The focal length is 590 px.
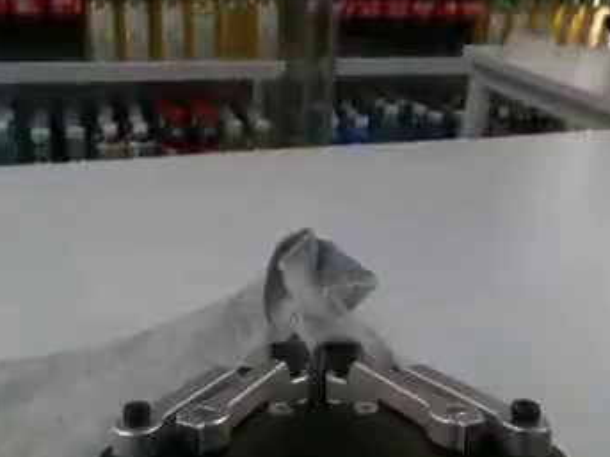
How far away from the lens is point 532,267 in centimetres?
44.8

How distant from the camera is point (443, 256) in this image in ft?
1.478

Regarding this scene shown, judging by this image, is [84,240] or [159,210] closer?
[84,240]

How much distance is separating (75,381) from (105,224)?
0.187 meters

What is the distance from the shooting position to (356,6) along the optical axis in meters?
1.374

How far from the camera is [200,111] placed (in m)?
1.370

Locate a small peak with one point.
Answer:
(315, 287)

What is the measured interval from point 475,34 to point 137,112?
0.889 meters

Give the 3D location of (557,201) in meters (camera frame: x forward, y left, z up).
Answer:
(0.563, -0.237, 0.026)

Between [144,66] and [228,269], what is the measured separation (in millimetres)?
951

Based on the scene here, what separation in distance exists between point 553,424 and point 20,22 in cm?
120.9

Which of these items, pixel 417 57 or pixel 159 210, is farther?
pixel 417 57

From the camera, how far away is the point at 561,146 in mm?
714

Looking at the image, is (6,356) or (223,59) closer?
(6,356)

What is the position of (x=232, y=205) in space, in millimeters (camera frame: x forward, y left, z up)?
(499, 63, 20)

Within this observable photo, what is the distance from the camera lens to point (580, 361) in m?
0.351

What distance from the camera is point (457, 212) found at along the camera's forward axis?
1.722 ft

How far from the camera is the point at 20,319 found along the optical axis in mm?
339
